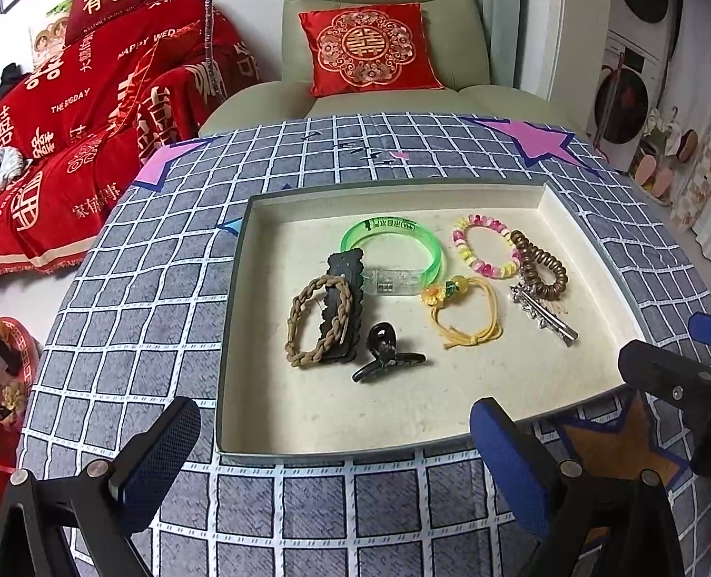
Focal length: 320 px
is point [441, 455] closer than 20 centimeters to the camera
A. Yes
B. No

A. Yes

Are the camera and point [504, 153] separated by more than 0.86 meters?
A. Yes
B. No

B. No

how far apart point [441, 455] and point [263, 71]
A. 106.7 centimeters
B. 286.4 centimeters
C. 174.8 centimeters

C. 174.8 centimeters

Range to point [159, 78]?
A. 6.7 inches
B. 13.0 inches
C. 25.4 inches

C. 25.4 inches

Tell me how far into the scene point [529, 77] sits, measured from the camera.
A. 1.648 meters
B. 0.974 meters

B. 0.974 meters

